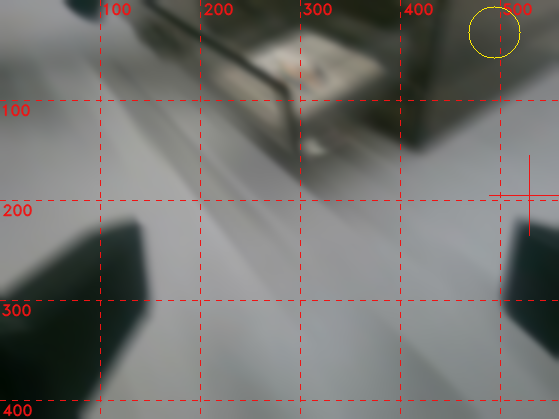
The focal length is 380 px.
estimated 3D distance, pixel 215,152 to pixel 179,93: 7.5 cm
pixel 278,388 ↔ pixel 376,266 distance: 5.7 cm
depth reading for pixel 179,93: 25.2 cm
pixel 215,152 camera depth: 20.3 cm
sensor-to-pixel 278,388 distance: 11.6 cm
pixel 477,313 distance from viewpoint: 12.7 cm
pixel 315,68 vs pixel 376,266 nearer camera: pixel 315,68
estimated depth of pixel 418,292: 13.4 cm
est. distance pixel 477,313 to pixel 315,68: 9.8 cm
